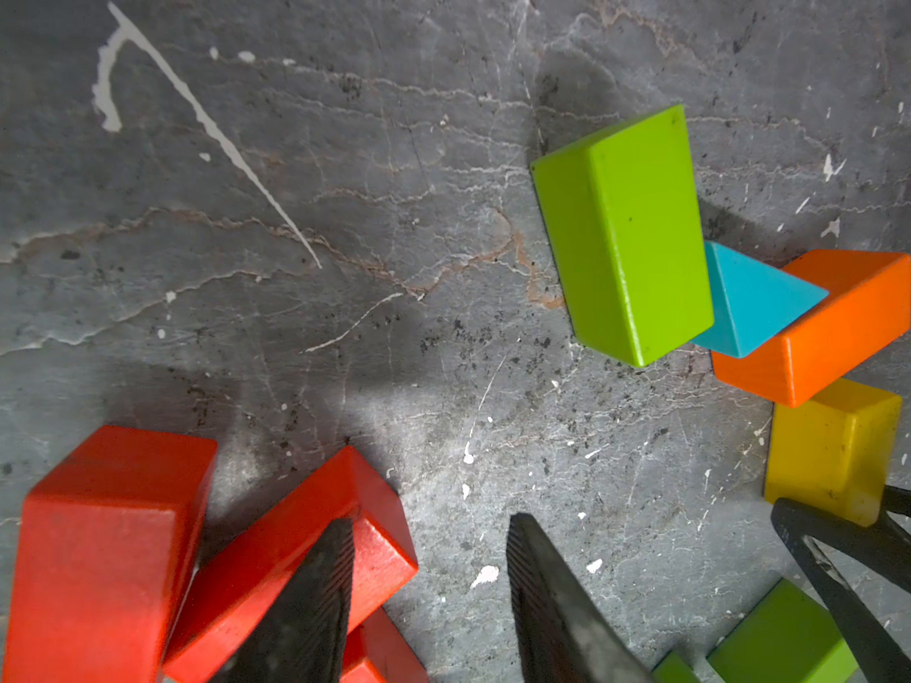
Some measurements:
deeper of the red block @ (x=114, y=510) and the orange block @ (x=862, y=316) - The orange block
nearer item, the green block @ (x=615, y=188) vs the teal triangle @ (x=759, y=297) - The green block
